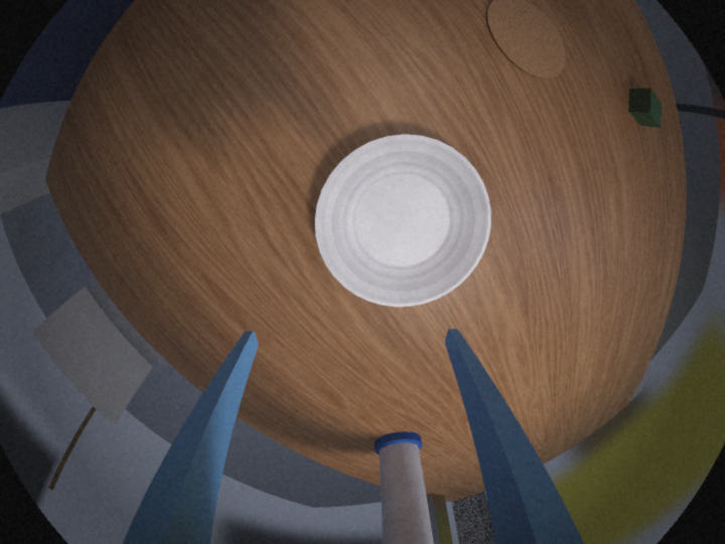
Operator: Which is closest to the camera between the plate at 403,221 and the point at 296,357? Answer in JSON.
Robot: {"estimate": "plate at 403,221"}
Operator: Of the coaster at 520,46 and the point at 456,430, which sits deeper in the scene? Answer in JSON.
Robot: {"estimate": "point at 456,430"}
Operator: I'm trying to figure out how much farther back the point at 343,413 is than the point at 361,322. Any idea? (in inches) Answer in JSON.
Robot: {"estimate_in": 3.2}
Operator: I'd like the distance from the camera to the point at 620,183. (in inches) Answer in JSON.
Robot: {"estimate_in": 7.2}
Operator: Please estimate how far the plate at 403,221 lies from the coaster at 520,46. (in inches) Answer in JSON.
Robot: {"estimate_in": 8.5}
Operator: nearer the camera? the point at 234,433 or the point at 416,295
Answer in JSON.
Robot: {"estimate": "point at 416,295"}
